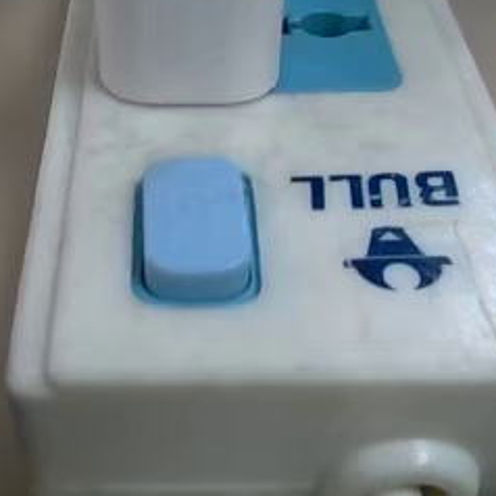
The camera sees the small white boxy plastic charger at a depth of 7.7 cm.
The true width of the blue switch at (192, 207) is 1.1 cm.
